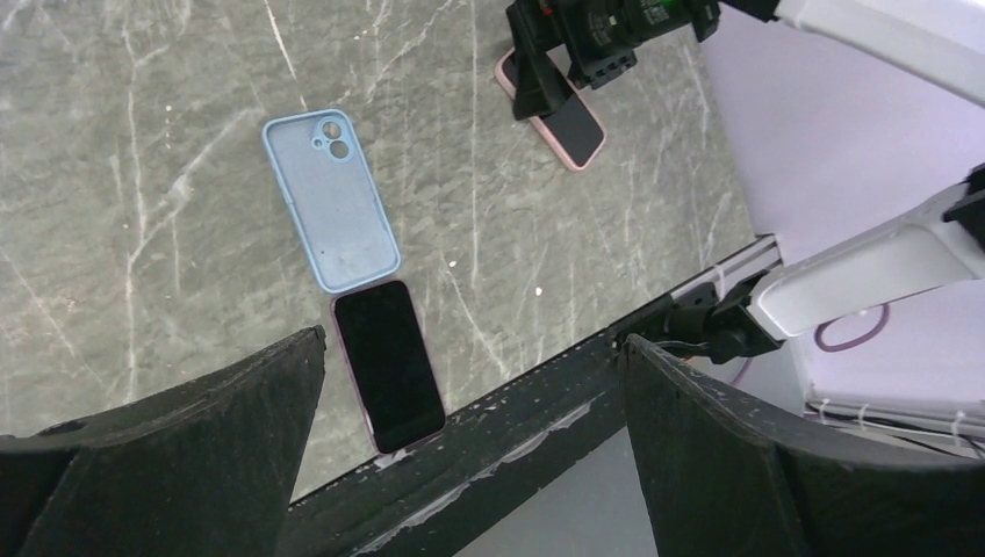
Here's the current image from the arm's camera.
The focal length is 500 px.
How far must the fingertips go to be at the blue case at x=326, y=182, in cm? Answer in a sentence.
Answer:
Measured from the fingertips, the blue case at x=326, y=182 is 32.9 centimetres away.
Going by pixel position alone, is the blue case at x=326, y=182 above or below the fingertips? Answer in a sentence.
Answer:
The blue case at x=326, y=182 appears above the fingertips in the image.
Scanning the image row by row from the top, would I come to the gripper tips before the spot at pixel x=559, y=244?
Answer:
No.
